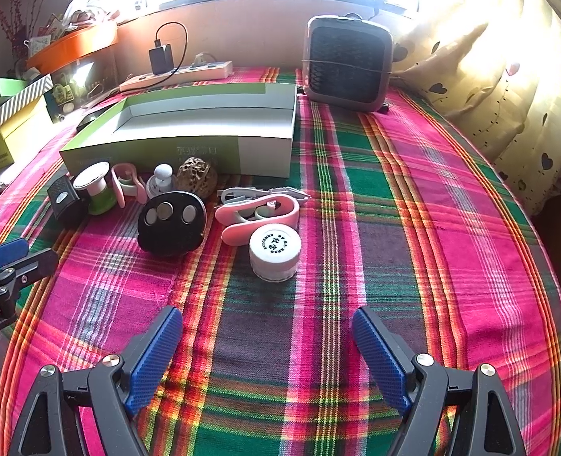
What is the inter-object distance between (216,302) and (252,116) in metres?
0.22

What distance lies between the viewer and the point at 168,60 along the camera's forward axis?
0.41 m

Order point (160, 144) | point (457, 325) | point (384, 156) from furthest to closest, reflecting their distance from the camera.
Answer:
point (384, 156)
point (160, 144)
point (457, 325)

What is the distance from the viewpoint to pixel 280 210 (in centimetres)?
15.0

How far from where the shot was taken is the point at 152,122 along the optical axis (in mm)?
267

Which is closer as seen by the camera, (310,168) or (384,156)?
(310,168)

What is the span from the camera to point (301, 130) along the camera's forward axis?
0.25 m

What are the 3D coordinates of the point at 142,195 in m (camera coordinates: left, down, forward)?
(0.101, -0.026, 0.161)

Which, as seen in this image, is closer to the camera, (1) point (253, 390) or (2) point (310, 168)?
(1) point (253, 390)

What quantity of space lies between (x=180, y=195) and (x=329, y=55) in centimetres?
26.2

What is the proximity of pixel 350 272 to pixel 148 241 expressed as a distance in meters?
0.12

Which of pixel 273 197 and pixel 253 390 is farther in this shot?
pixel 273 197

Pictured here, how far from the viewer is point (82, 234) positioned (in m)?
0.15

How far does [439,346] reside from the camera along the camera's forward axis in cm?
10.5

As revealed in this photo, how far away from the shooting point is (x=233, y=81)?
1.317ft

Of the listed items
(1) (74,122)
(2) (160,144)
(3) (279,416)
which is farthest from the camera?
(1) (74,122)

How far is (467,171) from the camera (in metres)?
0.23

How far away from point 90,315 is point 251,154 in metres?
0.15

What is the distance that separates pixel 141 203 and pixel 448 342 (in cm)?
22.8

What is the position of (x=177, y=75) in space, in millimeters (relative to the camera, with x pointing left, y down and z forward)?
(201, -315, 403)

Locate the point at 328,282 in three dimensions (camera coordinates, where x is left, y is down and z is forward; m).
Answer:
(-0.027, 0.029, 0.132)

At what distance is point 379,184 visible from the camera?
7.59 inches

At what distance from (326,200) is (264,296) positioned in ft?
0.28
